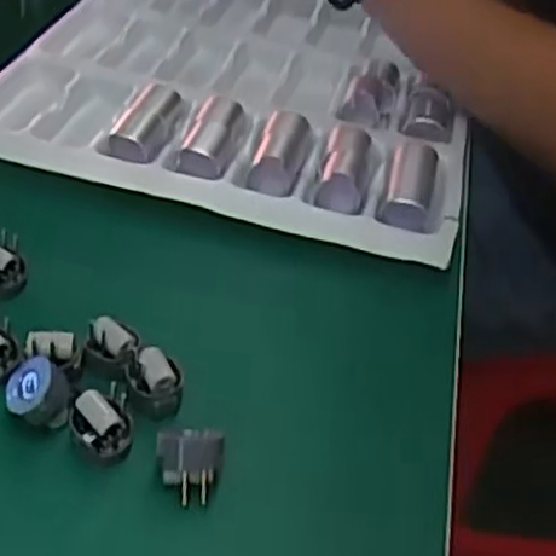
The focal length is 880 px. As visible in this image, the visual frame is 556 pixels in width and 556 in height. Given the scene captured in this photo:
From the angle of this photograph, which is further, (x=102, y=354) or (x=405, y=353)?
(x=405, y=353)

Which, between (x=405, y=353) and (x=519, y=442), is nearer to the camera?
(x=405, y=353)

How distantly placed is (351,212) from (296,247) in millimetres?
47

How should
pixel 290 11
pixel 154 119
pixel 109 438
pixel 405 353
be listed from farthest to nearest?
1. pixel 290 11
2. pixel 154 119
3. pixel 405 353
4. pixel 109 438

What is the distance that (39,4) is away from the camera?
80.7 cm

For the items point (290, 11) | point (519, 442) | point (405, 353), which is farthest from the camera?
point (519, 442)

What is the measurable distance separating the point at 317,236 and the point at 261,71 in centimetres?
21.0

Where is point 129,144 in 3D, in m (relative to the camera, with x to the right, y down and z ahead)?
(-0.090, -0.081, 0.529)

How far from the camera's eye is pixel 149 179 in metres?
0.52

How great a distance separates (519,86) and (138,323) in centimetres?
28.9

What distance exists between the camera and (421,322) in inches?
19.08

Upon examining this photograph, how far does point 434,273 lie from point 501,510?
0.88 meters

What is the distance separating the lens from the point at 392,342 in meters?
0.48

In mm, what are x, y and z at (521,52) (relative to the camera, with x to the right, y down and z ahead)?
(155, -144, 567)

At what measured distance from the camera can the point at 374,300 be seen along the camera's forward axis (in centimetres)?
48.8

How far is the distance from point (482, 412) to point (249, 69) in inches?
18.41

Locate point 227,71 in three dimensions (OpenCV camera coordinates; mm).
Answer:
(-36, -149, 633)

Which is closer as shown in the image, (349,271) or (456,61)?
(349,271)

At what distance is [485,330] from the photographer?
83.7 centimetres

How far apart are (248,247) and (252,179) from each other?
0.05 m

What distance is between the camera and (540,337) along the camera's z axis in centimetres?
87.1

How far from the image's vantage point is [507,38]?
0.57 meters

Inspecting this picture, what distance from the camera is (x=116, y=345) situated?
41.4 cm
